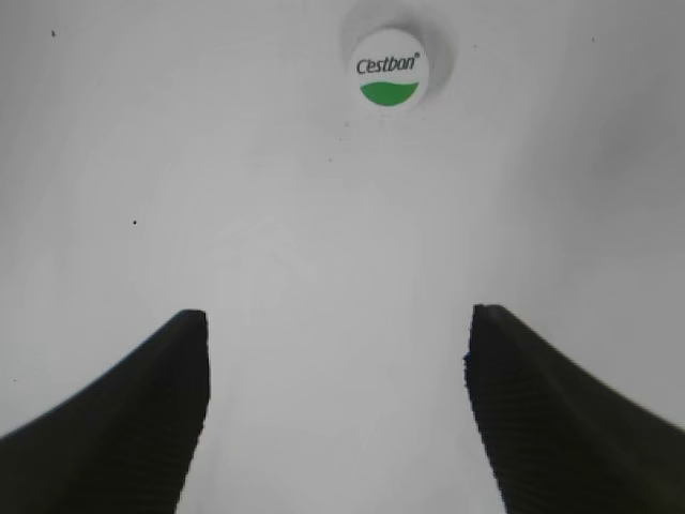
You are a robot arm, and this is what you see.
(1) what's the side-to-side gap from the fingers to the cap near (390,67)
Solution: 2.0 centimetres right
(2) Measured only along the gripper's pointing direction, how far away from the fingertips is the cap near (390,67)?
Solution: 9.3 centimetres
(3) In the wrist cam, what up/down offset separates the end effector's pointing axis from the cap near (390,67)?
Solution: 5.1 centimetres up
